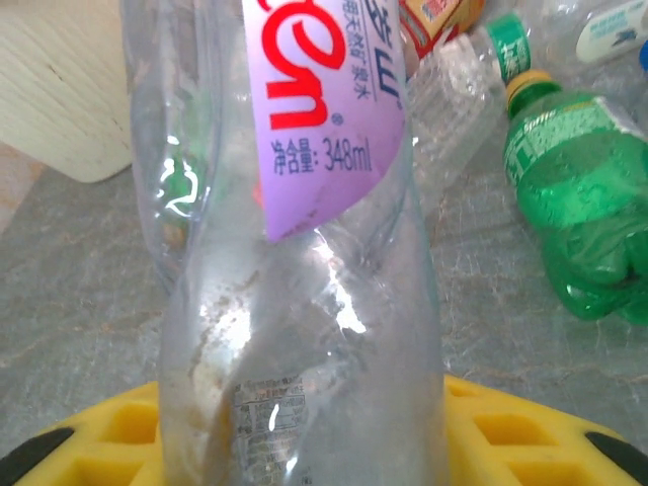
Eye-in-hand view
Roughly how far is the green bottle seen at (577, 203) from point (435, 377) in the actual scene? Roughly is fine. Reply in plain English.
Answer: Best guess: 0.13 meters.
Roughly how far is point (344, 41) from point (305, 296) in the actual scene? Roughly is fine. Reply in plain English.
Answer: Best guess: 0.04 meters.
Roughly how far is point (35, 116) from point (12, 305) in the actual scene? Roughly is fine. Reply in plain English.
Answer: Best guess: 0.22 meters.
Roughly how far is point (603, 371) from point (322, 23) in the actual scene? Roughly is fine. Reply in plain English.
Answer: Best guess: 0.20 meters.
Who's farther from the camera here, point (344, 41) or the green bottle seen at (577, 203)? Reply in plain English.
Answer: The green bottle seen at (577, 203), by depth.
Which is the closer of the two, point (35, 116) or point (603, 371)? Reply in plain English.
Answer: Closer: point (603, 371)
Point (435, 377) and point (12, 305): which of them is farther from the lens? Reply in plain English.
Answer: Point (12, 305) is further.
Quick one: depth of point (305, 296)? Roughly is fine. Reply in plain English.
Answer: Somewhere near 0.06 meters.
